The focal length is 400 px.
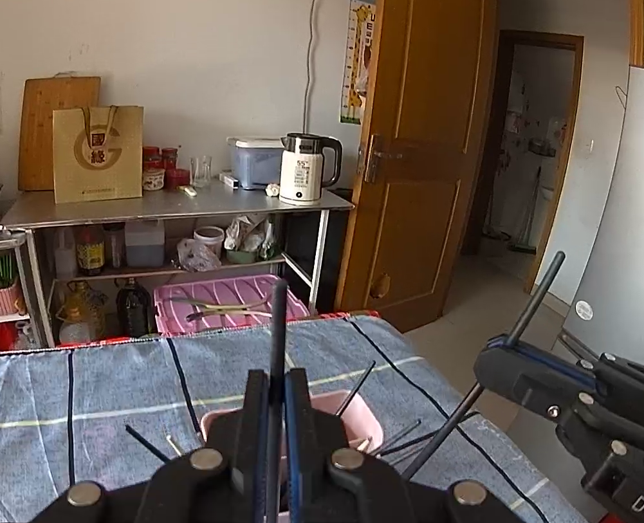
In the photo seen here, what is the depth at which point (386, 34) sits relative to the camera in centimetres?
125.0

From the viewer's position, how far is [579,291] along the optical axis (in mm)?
937

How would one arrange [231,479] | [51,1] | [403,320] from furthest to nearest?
[403,320] > [51,1] > [231,479]

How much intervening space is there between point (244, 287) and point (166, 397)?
111.2 cm

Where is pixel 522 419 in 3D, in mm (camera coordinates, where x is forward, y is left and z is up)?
(1107, -671, -500)

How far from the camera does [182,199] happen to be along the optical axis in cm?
128.2

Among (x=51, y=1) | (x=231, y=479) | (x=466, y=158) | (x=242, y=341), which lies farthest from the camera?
(x=466, y=158)

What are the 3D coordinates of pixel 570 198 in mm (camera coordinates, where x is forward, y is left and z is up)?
(2463, -1832, 472)

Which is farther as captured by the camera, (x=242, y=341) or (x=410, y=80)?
(x=410, y=80)

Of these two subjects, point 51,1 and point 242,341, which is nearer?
point 242,341

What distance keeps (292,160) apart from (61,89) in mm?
921

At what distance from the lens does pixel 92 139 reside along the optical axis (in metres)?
1.080

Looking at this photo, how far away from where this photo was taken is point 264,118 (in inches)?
63.69

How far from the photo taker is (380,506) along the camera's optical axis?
2.54 inches

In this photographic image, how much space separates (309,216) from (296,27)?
85.0 centimetres

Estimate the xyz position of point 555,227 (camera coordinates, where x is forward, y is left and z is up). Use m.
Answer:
(2.600, -1.766, 0.269)

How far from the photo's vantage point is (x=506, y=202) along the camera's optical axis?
11.615ft

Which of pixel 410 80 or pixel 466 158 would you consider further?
pixel 466 158

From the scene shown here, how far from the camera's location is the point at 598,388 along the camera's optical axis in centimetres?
14.0

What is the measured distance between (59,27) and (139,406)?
1.441m

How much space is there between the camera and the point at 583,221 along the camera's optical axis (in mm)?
2394

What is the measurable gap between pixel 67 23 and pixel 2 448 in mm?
1473

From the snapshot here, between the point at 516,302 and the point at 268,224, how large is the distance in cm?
200.9
